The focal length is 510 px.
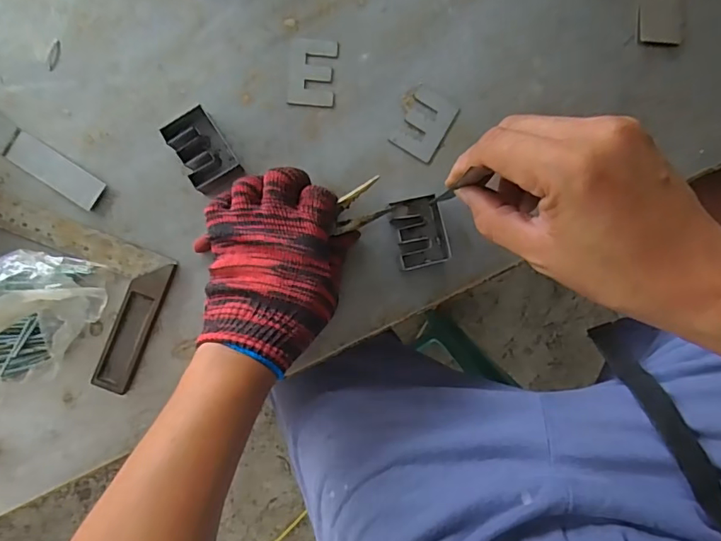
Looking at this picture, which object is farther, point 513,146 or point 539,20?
point 539,20

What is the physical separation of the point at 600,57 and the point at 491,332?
836 mm

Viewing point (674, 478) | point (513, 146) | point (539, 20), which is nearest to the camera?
point (513, 146)

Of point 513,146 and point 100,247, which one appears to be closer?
point 513,146

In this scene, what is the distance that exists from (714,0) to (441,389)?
1.322 ft

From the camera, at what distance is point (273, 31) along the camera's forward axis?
40.9 centimetres

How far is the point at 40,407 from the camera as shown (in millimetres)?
405

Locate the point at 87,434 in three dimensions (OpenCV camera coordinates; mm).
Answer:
(-220, 132, 408)

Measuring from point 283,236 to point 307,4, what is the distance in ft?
0.648

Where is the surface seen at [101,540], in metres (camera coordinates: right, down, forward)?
(-0.130, 0.135, 0.253)

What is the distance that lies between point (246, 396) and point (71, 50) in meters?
0.309

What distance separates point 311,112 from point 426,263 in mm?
155

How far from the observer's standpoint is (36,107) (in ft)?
1.312

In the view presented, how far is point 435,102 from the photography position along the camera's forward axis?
1.367 feet

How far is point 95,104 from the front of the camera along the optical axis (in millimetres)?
404

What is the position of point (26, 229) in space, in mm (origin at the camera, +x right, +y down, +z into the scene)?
(-263, -32, 398)

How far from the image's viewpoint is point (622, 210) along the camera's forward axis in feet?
0.717

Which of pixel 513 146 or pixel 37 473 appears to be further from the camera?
pixel 37 473

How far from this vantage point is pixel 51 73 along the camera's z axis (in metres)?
0.401

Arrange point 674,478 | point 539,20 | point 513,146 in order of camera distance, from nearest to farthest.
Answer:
point 513,146 < point 674,478 < point 539,20

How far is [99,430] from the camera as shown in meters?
0.407

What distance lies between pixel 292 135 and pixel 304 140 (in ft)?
0.034

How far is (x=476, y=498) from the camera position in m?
0.371
